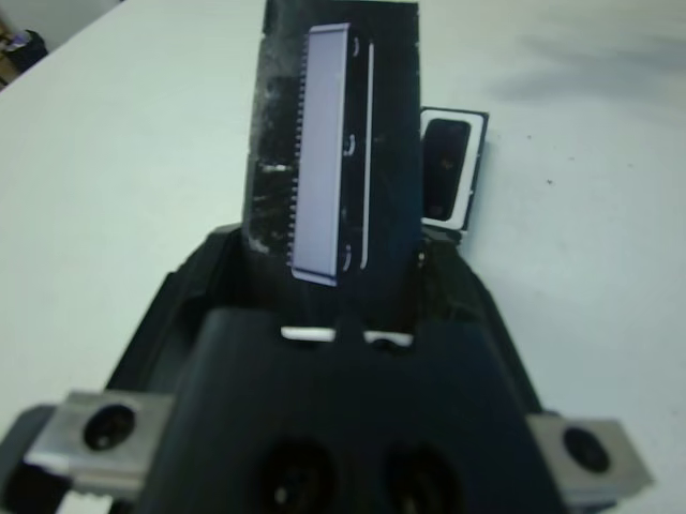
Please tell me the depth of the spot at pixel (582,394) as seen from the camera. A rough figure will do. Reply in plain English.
The distance between the lens and the spot at pixel (582,394) is 0.15 m.
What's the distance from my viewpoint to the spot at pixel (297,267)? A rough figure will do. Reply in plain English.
The distance from the camera to the spot at pixel (297,267) is 0.10 m.
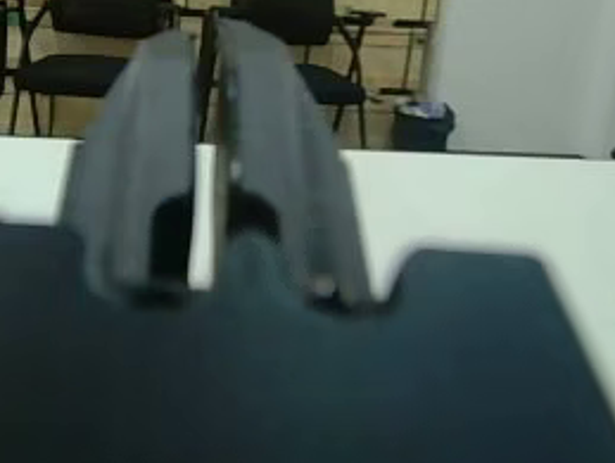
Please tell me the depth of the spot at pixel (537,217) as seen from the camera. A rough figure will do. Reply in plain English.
The distance between the lens and the spot at pixel (537,217) is 0.60 m.
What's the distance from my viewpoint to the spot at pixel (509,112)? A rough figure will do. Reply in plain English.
The distance from the camera to the spot at pixel (509,112) is 2.75 m.
